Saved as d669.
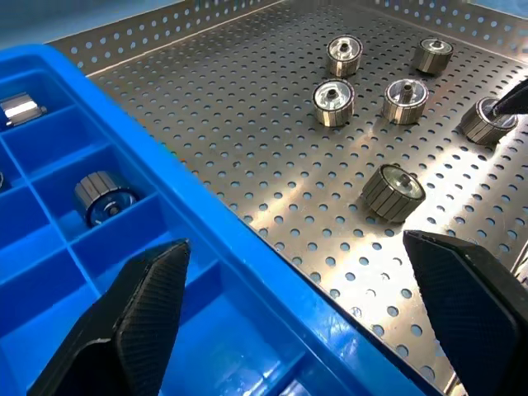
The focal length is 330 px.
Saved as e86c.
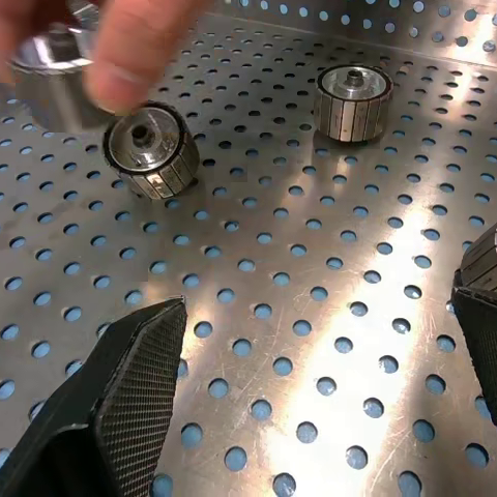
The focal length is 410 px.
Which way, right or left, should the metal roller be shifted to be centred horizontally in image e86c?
left

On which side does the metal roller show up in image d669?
right

